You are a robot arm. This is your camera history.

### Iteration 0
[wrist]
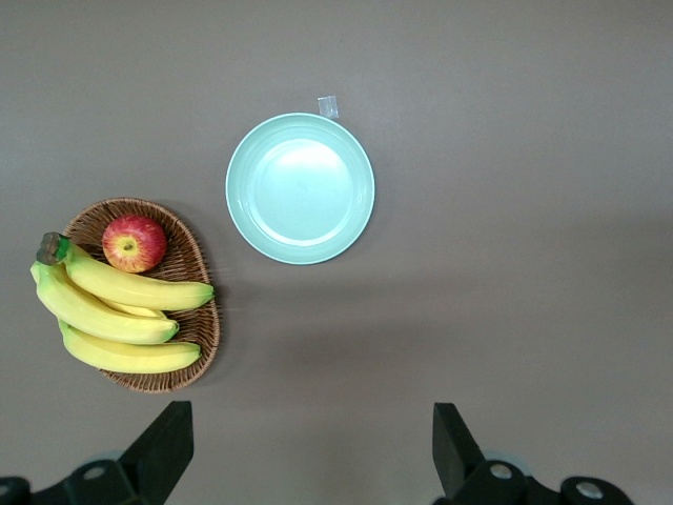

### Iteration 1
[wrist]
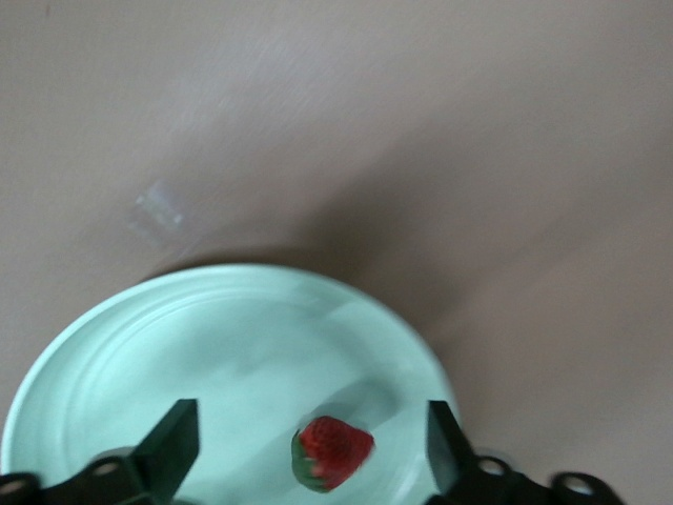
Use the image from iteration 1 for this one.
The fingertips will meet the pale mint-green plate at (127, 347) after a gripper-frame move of 3.2 inches to the left, 0.9 inches up and 0.5 inches forward.
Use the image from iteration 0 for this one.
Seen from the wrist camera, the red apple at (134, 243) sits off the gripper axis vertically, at 1.9 inches up.
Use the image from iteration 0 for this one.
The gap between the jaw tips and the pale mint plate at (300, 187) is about 16.6 inches.
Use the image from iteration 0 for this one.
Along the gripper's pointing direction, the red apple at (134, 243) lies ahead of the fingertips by 13.8 inches.
